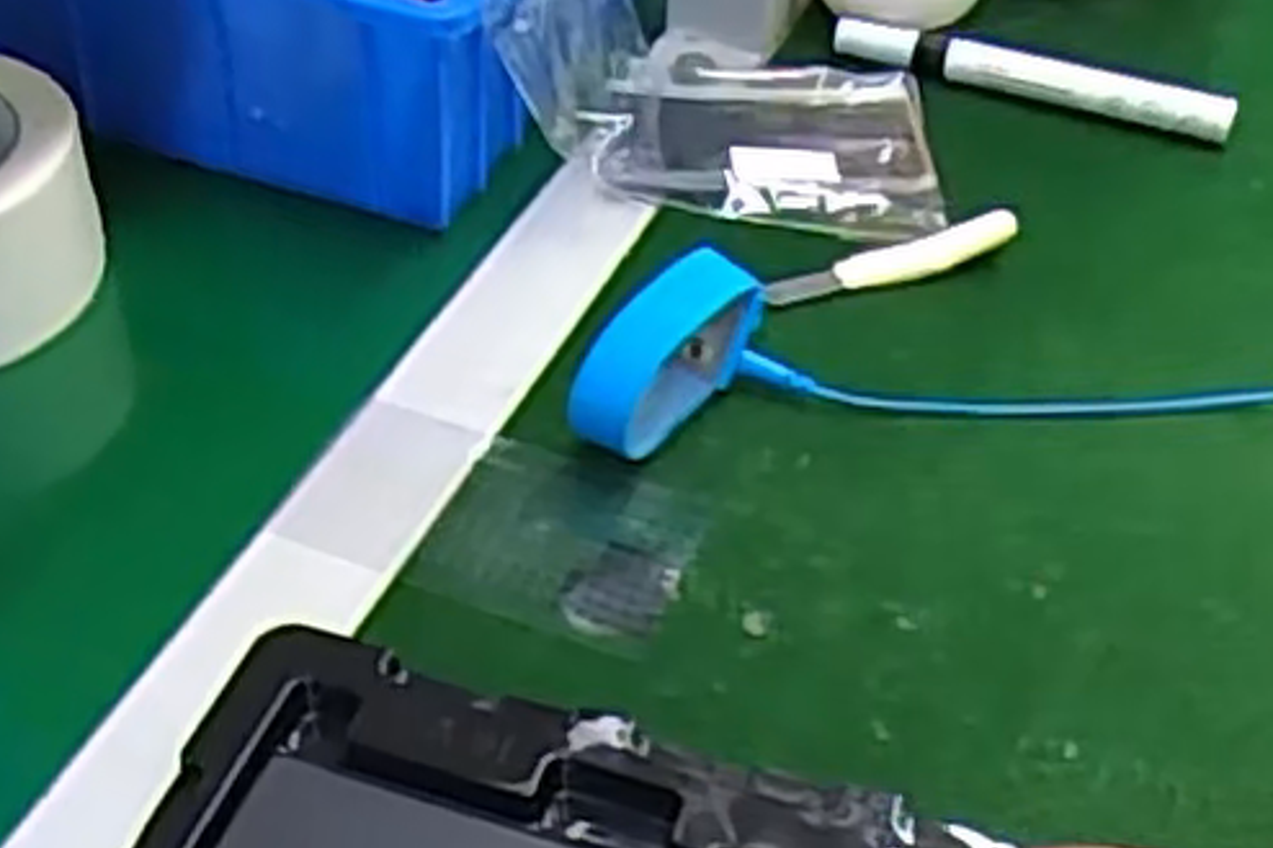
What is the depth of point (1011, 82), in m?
0.589
